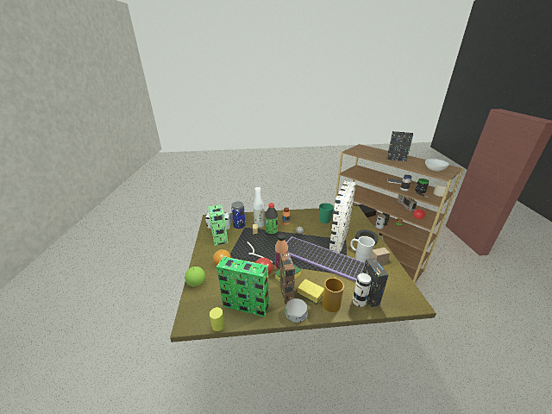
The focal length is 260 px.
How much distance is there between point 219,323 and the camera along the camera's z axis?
921 mm

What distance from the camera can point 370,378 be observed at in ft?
5.519

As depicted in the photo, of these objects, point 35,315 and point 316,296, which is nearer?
point 316,296

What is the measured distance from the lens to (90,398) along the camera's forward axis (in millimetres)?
1598

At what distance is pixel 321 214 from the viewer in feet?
4.888

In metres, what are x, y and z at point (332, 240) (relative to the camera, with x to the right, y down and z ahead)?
(0.271, 0.159, 1.262)

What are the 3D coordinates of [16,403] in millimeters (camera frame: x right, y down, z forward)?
(-1554, 1176, 1577)

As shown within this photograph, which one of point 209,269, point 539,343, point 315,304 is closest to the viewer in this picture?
point 315,304

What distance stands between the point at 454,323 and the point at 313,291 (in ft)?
5.431

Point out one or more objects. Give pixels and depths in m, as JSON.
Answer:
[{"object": "keyboard", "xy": [325, 259], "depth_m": 1.230}, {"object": "box", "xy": [287, 277], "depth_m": 0.963}, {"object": "bottle", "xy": [259, 209], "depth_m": 1.426}, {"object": "mug", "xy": [330, 297], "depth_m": 0.963}]

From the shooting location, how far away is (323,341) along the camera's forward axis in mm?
1899

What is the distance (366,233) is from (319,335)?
977 millimetres

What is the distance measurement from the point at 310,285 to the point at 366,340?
1176 mm

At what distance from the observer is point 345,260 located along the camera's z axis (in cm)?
121.8

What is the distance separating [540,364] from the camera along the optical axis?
1748mm

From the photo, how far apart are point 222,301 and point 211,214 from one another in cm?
43.3

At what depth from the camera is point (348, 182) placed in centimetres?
129.5

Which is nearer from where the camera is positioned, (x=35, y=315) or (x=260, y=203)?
(x=260, y=203)
